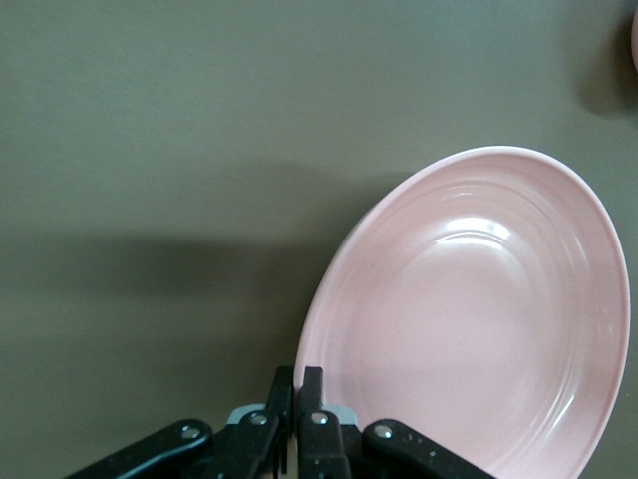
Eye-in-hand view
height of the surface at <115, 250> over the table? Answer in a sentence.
Relative to the table, the height of the surface at <115, 250> is 0.0 cm.
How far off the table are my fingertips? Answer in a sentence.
The fingertips are 7.7 cm off the table.
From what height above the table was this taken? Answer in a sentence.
The camera is 22.1 cm above the table.
